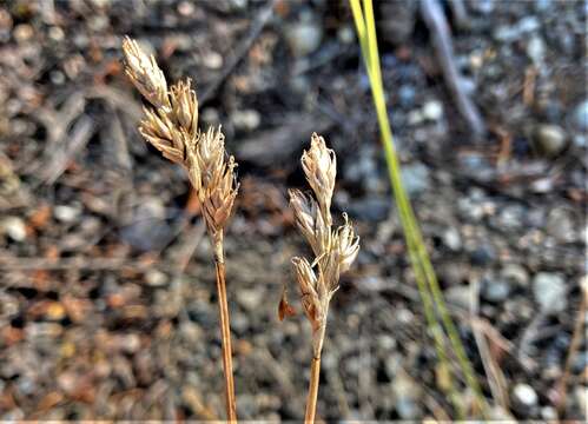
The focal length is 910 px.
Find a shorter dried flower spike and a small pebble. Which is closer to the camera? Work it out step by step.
Shorter dried flower spike: pixel (319, 239), depth: about 10.5 cm
Small pebble: pixel (549, 291), depth: about 19.1 cm
Compare the depths: 10.5 < 19.1
Closer to the camera: shorter dried flower spike
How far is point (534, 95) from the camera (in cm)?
22.5
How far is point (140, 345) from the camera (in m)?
0.183
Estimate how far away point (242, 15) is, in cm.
21.9
